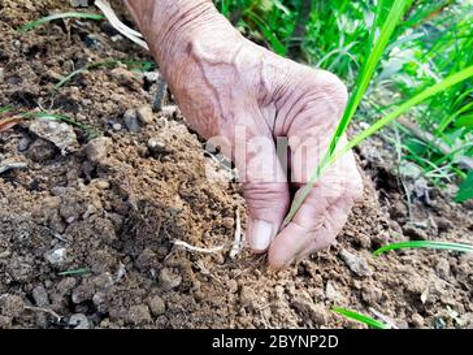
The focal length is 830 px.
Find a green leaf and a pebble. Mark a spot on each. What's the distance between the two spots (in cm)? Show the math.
Green leaf: pixel (361, 317), depth ≈ 45.1 cm
Pebble: pixel (56, 134), depth ≈ 50.7 cm
Gap across the image ≈ 20.7 cm
Depth gap = 50.7 − 45.1 = 5.6 cm
Total distance = √(gap across the image² + depth gap²) = √(20.7² + 5.6²) = 21.4 cm
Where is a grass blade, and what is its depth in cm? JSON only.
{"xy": [468, 251], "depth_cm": 48.4}
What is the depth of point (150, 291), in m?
0.457
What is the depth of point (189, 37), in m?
0.488
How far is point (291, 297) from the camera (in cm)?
48.3
